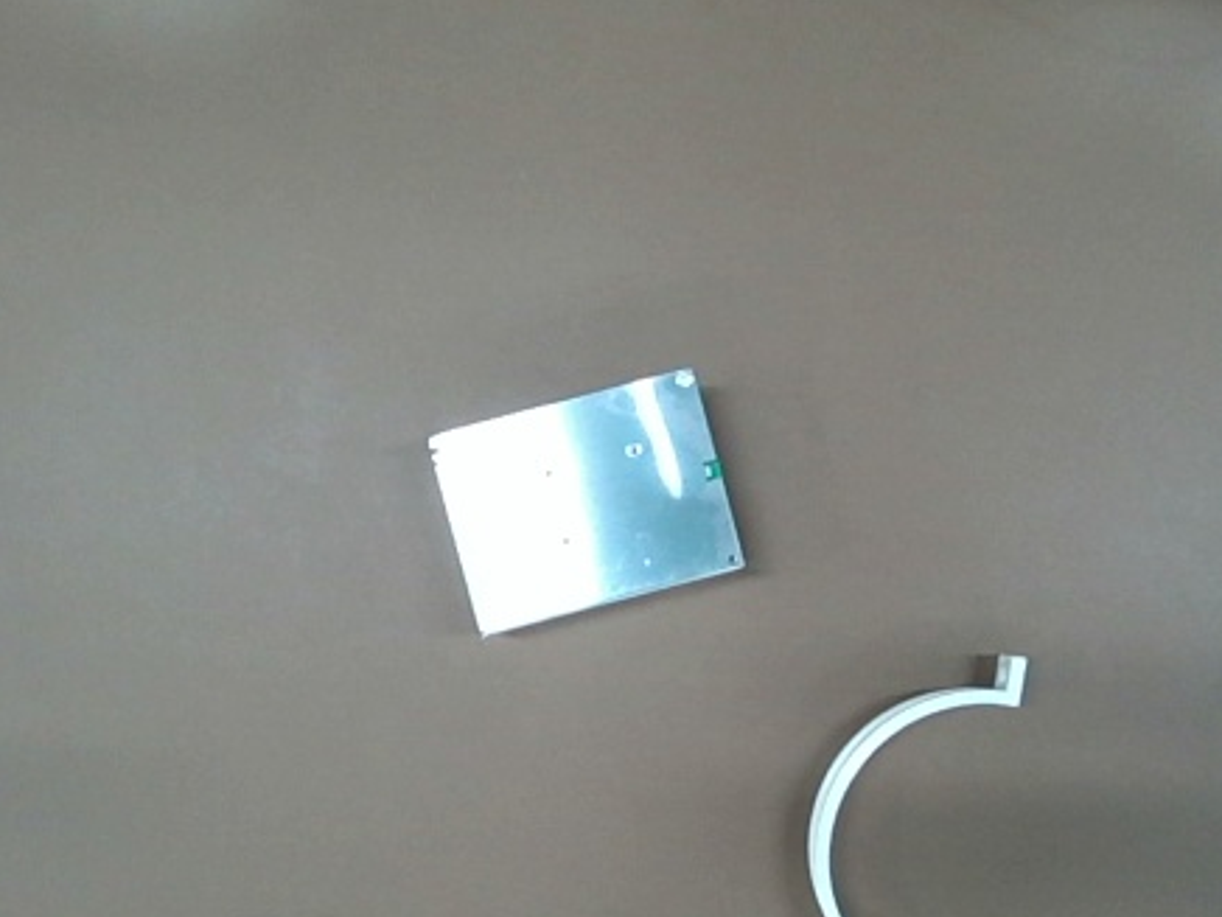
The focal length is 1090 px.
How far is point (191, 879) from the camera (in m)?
0.55
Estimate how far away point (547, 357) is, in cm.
55.3
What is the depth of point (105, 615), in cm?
55.3
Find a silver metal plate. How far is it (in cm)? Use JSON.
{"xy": [587, 503], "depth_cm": 51.8}
